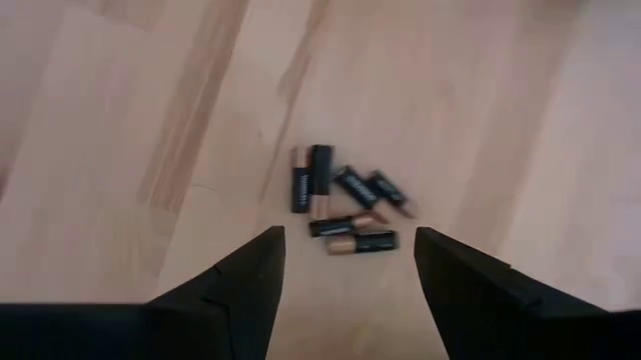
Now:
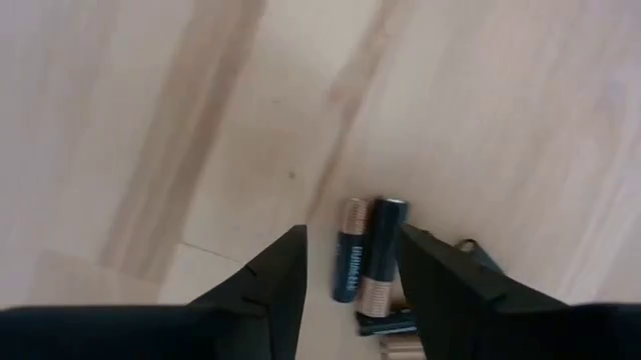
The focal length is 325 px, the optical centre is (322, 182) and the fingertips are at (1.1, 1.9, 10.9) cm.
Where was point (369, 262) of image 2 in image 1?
[313, 184]
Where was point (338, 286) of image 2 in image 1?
[293, 203]
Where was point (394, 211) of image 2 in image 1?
[326, 151]
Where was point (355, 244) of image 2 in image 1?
[303, 174]
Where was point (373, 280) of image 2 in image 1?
[316, 195]
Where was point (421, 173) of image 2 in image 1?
[340, 127]
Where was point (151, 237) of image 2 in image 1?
[170, 181]
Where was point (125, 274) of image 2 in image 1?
[155, 206]
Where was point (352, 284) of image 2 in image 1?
[303, 200]
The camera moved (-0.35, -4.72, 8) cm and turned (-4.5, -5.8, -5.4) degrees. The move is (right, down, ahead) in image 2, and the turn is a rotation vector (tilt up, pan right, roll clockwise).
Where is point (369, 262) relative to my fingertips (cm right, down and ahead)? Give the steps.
Same point in image 1: (313, 184)
Lens distortion: small
Without the rotation = (313, 184) rotated by (4.5, 5.8, 5.4) degrees = (347, 159)
Disparity in y = 159 - 262 = -103 px
Pixels from centre = 159 - 182 = -23 px
Depth = (focal length * move down - pixels from centre * move ahead) / disparity = (325 * (-4.72) - (-23) * 8) / (-103) = (-1534 - (-184)) / (-103) = -1350 / (-103) = 13.1 cm
Right of the camera = (x - centre x) * depth / focal length = (369 - 322) * 13.1 / 325 = 1.9 cm
Down from the camera = (y - centre y) * depth / focal length = (262 - 182) * 13.1 / 325 = 3.2 cm
From the fingertips = (right, down, depth) - fingertips = (1.9, 3.2, 13.1) - (1.1, 1.9, 10.9) = (0.8, 1.3, 2.2) cm
If I closed now, would that point be between the fingertips? no
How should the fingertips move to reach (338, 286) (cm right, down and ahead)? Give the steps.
Same point in image 1: (293, 203)
Lens distortion: small
Without the rotation = (293, 203) rotated by (4.5, 5.8, 5.4) degrees = (325, 176)
Disparity in y = 176 - 286 = -110 px
Pixels from centre = 176 - 182 = -6 px
Depth = (focal length * move down - pixels from centre * move ahead) / disparity = (325 * (-4.72) - (-6) * 8) / (-110) = (-1534 - (-48)) / (-110) = -1486 / (-110) = 13.5 cm
Right of the camera = (x - centre x) * depth / focal length = (338 - 322) * 13.5 / 325 = 0.7 cm
Down from the camera = (y - centre y) * depth / focal length = (286 - 182) * 13.5 / 325 = 4.3 cm
From the fingertips = (right, down, depth) - fingertips = (0.7, 4.3, 13.5) - (1.1, 1.9, 10.9) = (-0.4, 2.4, 2.6) cm
If I closed now, would that point be between the fingertips? no
